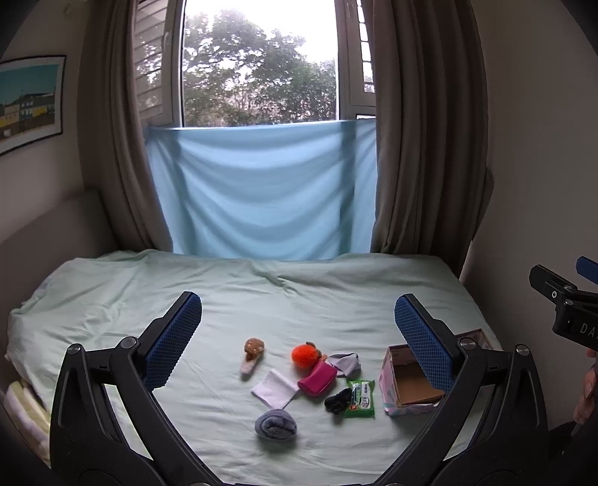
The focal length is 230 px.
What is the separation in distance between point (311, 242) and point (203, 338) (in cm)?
78.8

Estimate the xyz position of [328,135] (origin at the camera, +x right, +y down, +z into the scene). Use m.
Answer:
(0.140, -0.452, 1.042)

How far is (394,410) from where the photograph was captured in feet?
1.256

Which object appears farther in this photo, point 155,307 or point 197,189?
point 197,189

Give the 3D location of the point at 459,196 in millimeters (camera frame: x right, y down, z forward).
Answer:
(773, -158, 916)

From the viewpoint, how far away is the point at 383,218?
0.965m

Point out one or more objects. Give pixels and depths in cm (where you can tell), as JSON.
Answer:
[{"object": "light blue cloth", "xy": [262, 187], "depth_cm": 116.4}, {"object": "window", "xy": [258, 64]}, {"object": "bed", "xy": [262, 299], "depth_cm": 84.0}]

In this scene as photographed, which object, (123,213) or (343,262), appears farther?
(123,213)

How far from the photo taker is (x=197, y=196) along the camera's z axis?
3.949ft

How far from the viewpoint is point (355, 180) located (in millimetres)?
1120

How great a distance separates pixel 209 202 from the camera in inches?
47.79

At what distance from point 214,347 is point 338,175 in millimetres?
932

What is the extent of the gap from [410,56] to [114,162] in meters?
1.491

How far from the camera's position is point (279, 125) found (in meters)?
1.038

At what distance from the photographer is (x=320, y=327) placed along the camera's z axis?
70.9 cm

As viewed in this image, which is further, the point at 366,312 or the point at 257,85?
the point at 257,85

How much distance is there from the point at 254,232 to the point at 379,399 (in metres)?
1.027

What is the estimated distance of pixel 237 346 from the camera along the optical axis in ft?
2.099
